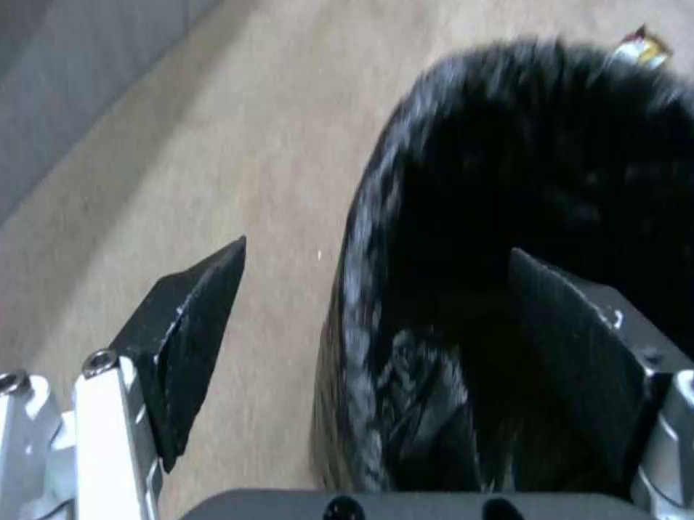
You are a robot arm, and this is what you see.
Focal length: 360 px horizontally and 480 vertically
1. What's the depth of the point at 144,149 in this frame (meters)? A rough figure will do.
0.47 meters
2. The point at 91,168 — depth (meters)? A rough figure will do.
0.45 meters
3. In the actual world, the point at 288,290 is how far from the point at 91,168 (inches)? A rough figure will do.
11 inches
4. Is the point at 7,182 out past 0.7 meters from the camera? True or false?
false
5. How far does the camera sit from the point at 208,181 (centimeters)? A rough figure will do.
46 centimeters
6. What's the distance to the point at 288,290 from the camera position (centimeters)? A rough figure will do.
42 centimeters
